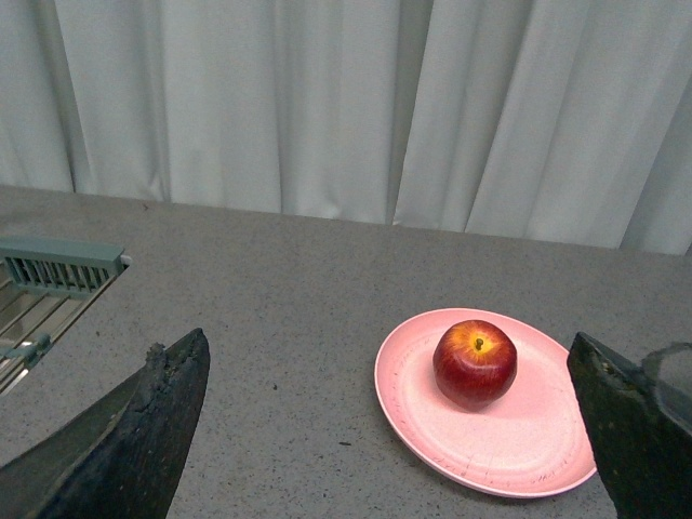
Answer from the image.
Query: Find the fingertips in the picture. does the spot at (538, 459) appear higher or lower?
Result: Lower
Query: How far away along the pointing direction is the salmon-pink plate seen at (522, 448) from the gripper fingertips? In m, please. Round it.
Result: 0.18 m
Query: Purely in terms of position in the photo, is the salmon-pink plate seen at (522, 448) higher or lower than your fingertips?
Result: Lower
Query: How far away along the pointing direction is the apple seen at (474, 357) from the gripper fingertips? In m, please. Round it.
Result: 0.22 m
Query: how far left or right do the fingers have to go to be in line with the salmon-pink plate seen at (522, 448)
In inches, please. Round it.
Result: Right 6 in
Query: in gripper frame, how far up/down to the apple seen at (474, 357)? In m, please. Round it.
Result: Down 0.20 m
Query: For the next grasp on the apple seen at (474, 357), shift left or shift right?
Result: Right
